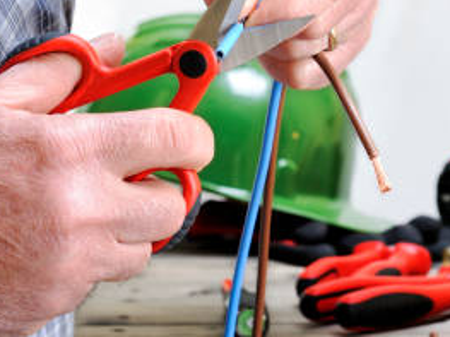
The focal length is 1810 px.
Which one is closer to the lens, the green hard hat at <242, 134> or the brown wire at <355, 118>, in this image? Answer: the brown wire
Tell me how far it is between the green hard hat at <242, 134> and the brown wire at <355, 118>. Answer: roughly 0.529 m
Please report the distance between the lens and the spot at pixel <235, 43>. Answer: roughly 0.931 m
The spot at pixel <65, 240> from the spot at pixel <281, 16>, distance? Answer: roughly 0.180 m
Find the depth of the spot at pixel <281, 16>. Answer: roughly 0.971 m
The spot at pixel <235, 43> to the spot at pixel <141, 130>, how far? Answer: roughly 0.080 m
